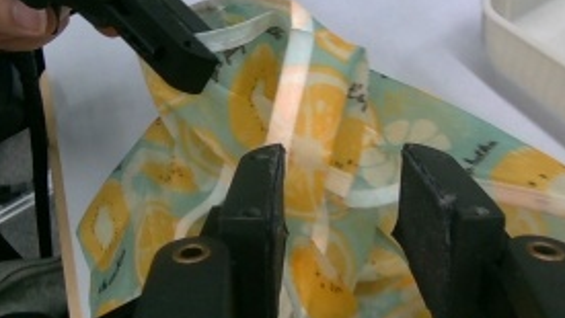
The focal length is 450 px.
quick check: the point at column 163, row 83 or the point at column 144, row 113 closer to cam? Answer in JSON. -> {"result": "point at column 163, row 83"}
quick check: the point at column 27, row 99 or the point at column 543, row 101 closer to cam? Answer in JSON. -> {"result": "point at column 543, row 101"}
quick check: the point at column 370, row 21 or the point at column 555, row 42 closer to cam? Answer in JSON. -> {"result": "point at column 555, row 42"}
How far is the point at column 144, row 113 to the point at column 555, row 42? Give it in cm. Answer in JSON. -> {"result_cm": 27.7}
Work out how far the point at column 492, row 202 is from the camera's viewpoint. Give it in cm. Answer in JSON. -> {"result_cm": 7.6}
If you measured straight from the point at column 163, row 83 to the point at column 370, row 21 with a ruler, what would you get? Give it in cm. Answer in JSON. -> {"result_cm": 17.9}
